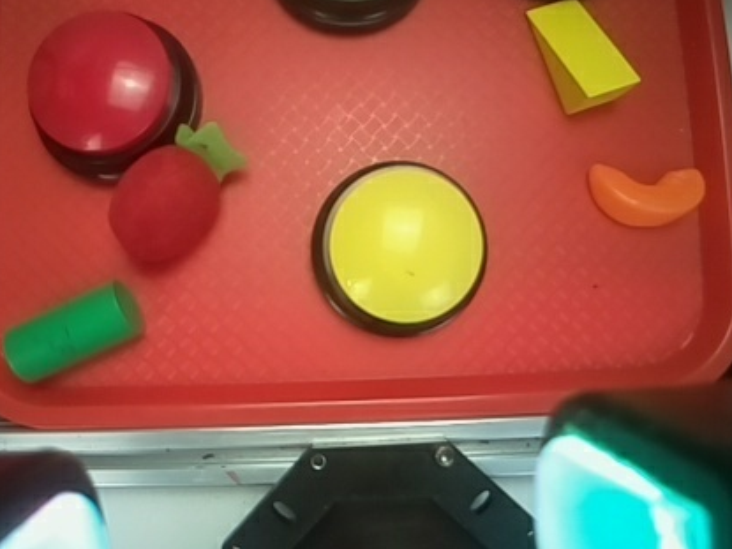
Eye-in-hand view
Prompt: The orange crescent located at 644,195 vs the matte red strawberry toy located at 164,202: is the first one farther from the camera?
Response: yes

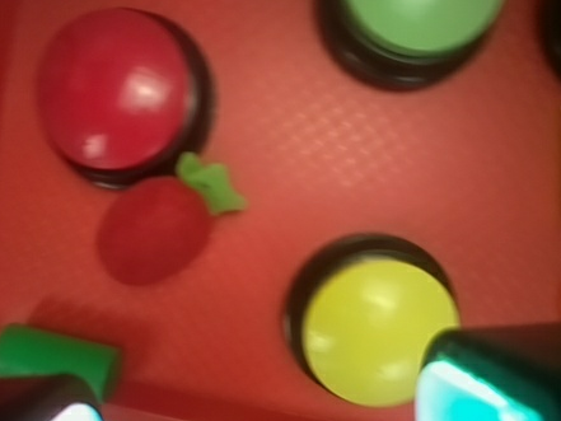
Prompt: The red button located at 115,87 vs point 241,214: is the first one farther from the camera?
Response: no

